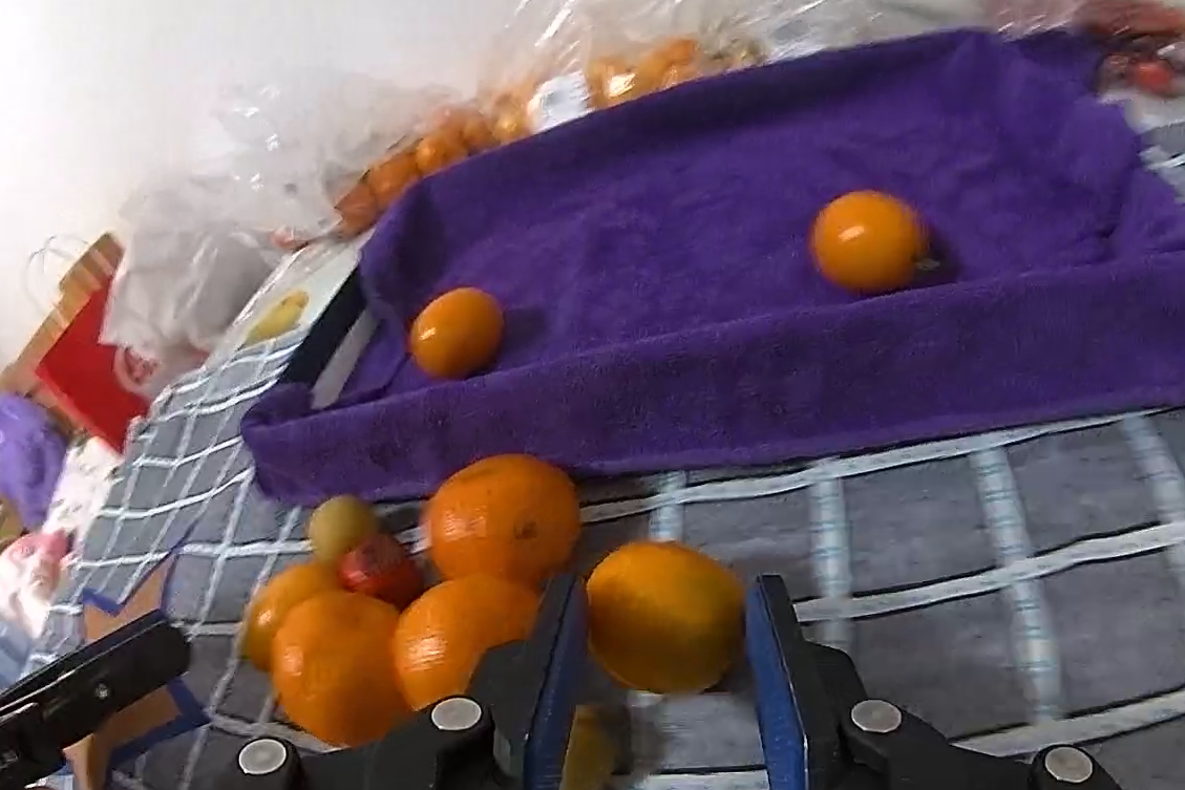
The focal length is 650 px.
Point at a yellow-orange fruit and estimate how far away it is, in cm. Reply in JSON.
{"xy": [662, 614], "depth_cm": 11.8}
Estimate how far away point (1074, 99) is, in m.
0.170
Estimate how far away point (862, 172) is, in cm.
24.0
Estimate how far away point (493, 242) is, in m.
0.317
